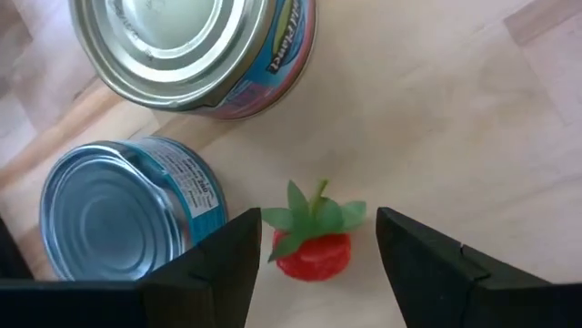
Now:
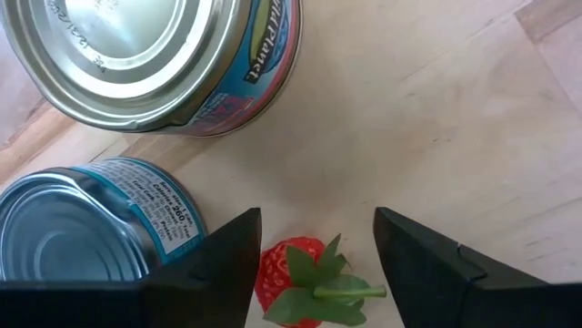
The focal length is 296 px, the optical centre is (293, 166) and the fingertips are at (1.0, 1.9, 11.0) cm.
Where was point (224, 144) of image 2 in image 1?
[245, 127]
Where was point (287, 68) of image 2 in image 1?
[303, 62]
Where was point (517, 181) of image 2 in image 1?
[501, 168]
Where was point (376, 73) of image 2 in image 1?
[379, 69]
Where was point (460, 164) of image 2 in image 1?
[451, 151]
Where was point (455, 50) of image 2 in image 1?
[448, 51]
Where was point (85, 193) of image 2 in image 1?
[128, 163]
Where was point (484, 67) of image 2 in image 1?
[474, 67]
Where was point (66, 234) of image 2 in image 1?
[109, 198]
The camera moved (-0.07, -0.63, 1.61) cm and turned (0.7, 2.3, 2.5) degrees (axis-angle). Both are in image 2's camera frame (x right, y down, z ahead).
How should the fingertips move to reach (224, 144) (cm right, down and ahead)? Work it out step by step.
Match in image 1: (245, 127)
Lens distortion: small
Without the rotation = (245, 127) rotated by (-0.7, -2.3, -2.5) degrees = (231, 133)
Disparity in y = 133 - 144 = -11 px
Pixels from centre = 133 - 166 = -33 px
Depth = (focal length * move down - pixels from centre * move ahead) / disparity = (296 * (-0.63) - (-33) * 1.61) / (-11) = (-186.48 - (-53.13)) / (-11) = -133.35 / (-11) = 12.1 cm
Right of the camera = (x - centre x) * depth / focal length = (224 - 293) * 12.1 / 296 = -2.8 cm
Down from the camera = (y - centre y) * depth / focal length = (144 - 166) * 12.1 / 296 = -0.9 cm
Offset = (right, down, depth) - fingertips = (-2.8, -0.9, 12.1) - (1.0, 1.9, 11.0) = (-3.8, -2.8, 1.1) cm
Between the fingers? no
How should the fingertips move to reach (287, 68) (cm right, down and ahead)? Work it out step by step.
Match in image 1: (303, 62)
Lens distortion: small
Without the rotation = (303, 62) rotated by (-0.7, -2.3, -2.5) degrees = (287, 66)
Disparity in y = 66 - 68 = -2 px, too small to triangulate
Depth ~ 10.6 cm
Right of the camera = (x - centre x) * depth / focal length = (287 - 293) * 10.6 / 296 = -0.2 cm
Down from the camera = (y - centre y) * depth / focal length = (68 - 166) * 10.6 / 296 = -3.5 cm
Offset = (right, down, depth) - fingertips = (-0.2, -3.5, 10.6) - (1.0, 1.9, 11.0) = (-1.2, -5.4, -0.4) cm
Between the fingers? no
